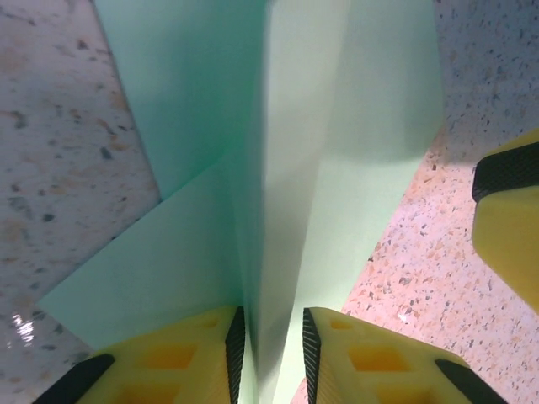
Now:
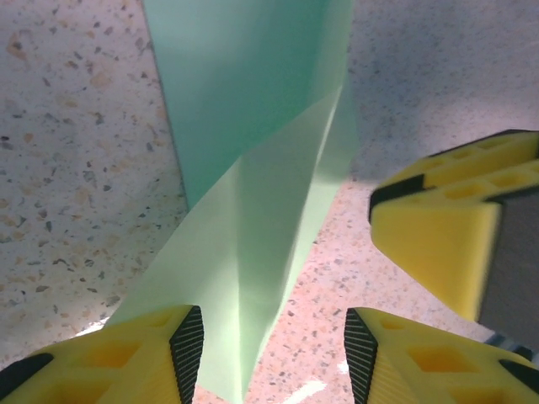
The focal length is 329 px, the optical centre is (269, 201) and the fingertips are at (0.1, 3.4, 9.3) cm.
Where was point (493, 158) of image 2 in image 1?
out of view
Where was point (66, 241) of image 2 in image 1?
[0, 292]
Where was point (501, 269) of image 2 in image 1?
out of view
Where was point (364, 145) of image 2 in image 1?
[452, 114]
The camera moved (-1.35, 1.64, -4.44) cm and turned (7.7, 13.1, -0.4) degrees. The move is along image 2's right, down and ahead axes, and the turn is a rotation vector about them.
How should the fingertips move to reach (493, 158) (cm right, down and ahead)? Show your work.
Same point in image 1: out of view, so can't triangulate
Depth by eye ≈ 11.8 cm
Right of the camera = (x - centre x) * depth / focal length = (493 - 269) * 11.8 / 329 = 8.0 cm
Down from the camera = (y - centre y) * depth / focal length = (158 - 201) * 11.8 / 329 = -1.5 cm
From the fingertips = (right, down, depth) - fingertips = (8.0, -1.5, 11.8) - (0.1, 3.4, 9.3) = (7.9, -4.9, 2.5) cm
Is that point where the fingertips would close? no
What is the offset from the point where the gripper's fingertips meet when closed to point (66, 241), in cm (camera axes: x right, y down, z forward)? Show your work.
Same point in image 1: (0, 292)
Lens distortion: small
With the camera's turn undone = (0, 292) rotated by (-7.7, -13.1, 0.4) degrees = (-182, 373)
Parallax in x = -182 - 66 = -248 px
Pixels from centre = -182 - 269 = -451 px
Depth = (focal length * move right - pixels from centre * move ahead) / parallax = (329 * (-1.35) - (-451) * (-4.44)) / (-248) = (-444.15 - 2002.44) / (-248) = -2446.59 / (-248) = 9.9 cm
Right of the camera = (x - centre x) * depth / focal length = (66 - 269) * 9.9 / 329 = -6.1 cm
Down from the camera = (y - centre y) * depth / focal length = (241 - 201) * 9.9 / 329 = 1.2 cm
From the fingertips = (right, down, depth) - fingertips = (-6.1, 1.2, 9.9) - (0.1, 3.4, 9.3) = (-6.2, -2.2, 0.6) cm
Is that point where the fingertips would close? no
